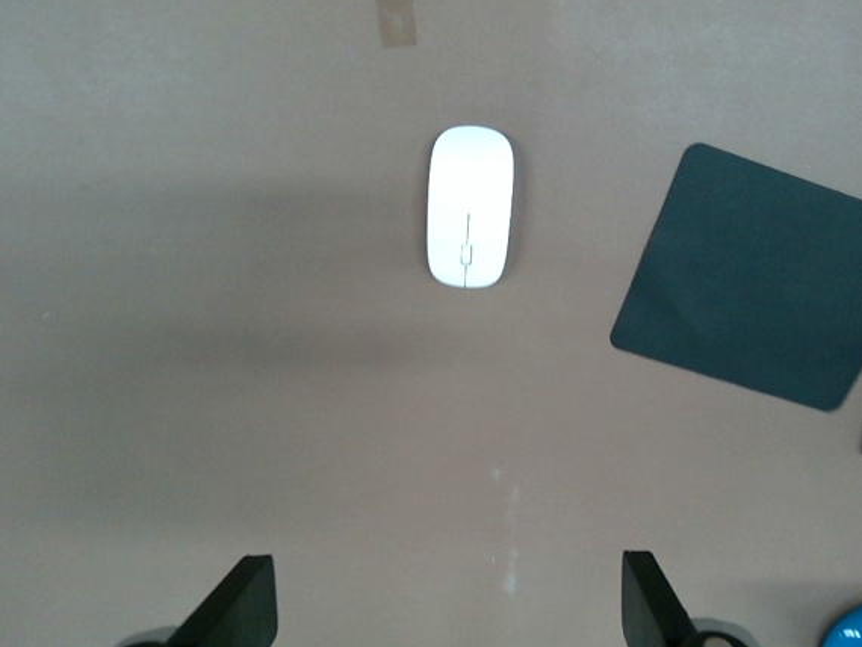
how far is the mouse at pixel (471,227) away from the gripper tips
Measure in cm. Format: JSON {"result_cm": 29}
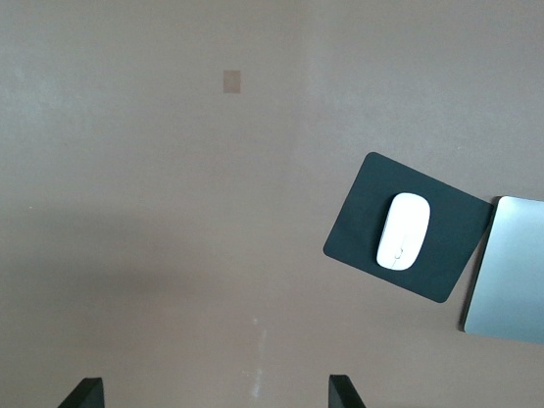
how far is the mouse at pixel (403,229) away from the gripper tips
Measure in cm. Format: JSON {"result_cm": 44}
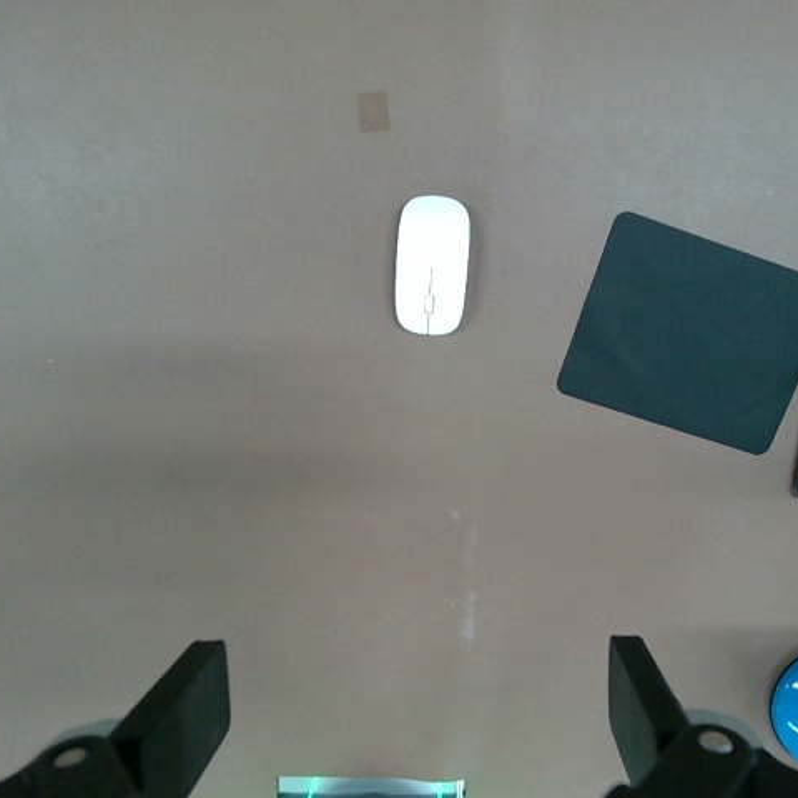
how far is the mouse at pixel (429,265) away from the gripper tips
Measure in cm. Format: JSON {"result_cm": 40}
